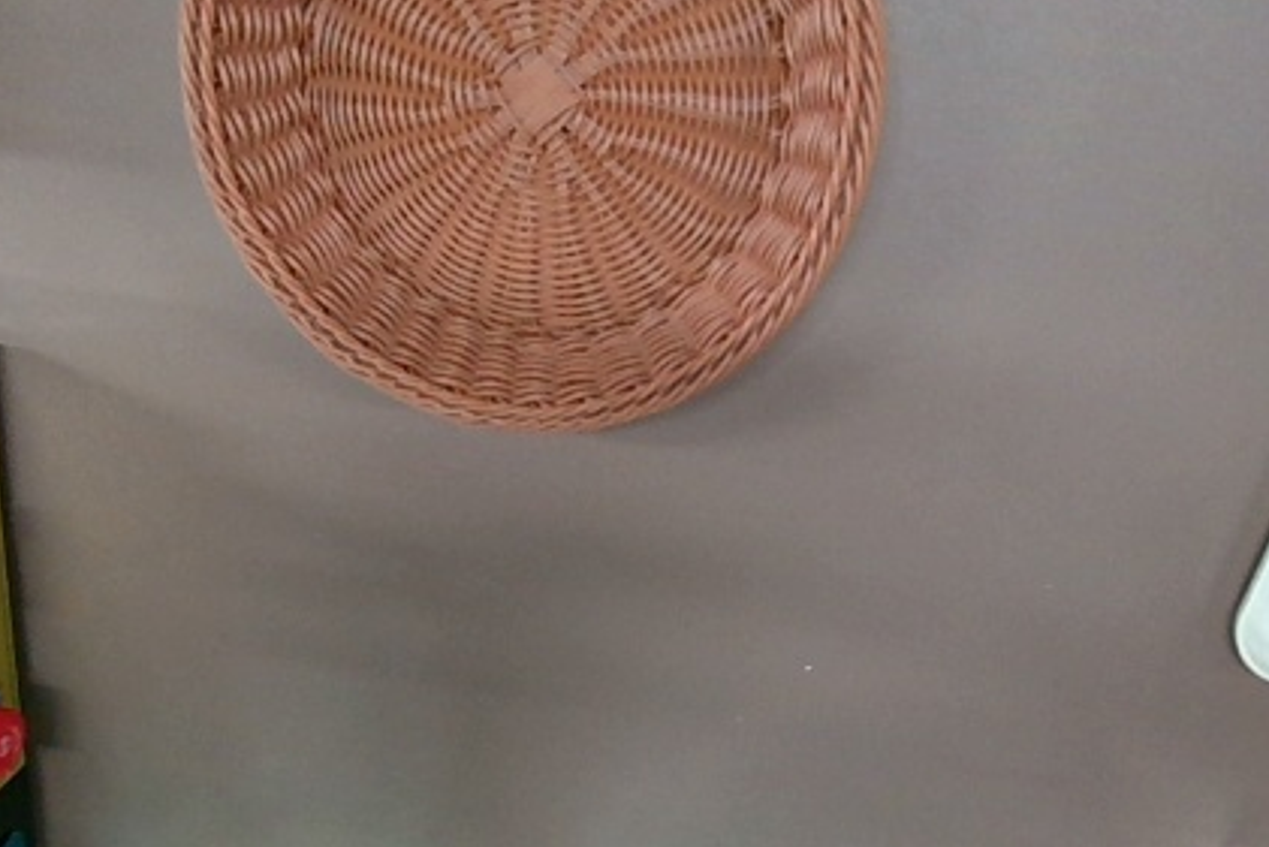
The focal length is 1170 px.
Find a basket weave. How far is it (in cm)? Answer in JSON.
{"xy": [538, 91], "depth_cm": 53.0}
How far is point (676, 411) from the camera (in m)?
0.59
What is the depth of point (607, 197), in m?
0.55
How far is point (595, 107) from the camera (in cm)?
53.0
